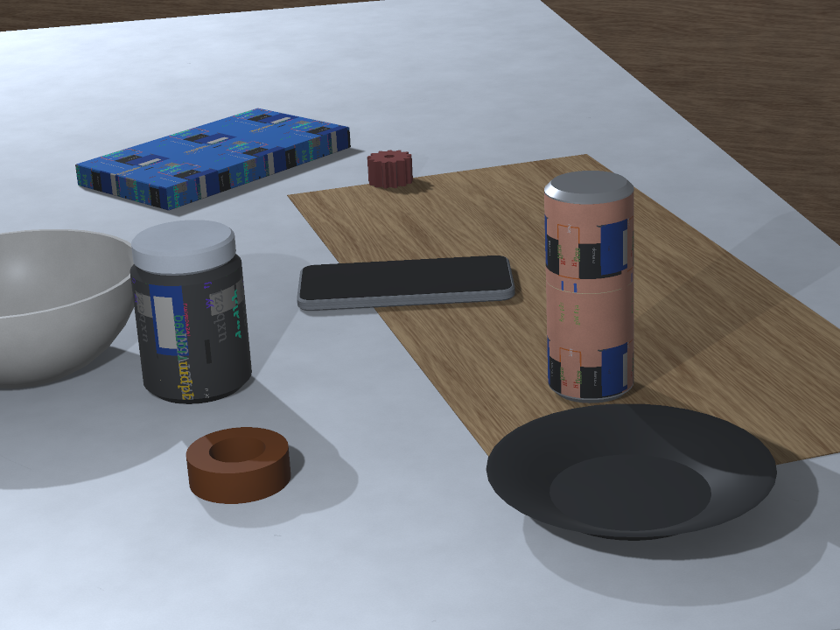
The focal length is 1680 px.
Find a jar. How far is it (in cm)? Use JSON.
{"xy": [190, 311], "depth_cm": 102.0}
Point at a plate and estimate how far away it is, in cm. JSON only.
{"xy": [631, 471], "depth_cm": 92.8}
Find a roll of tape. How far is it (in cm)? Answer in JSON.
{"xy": [238, 465], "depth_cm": 92.7}
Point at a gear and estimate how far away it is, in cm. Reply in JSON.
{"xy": [389, 169], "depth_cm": 143.3}
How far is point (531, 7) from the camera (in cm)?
209.5
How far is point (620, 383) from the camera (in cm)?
101.8
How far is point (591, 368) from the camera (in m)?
1.008
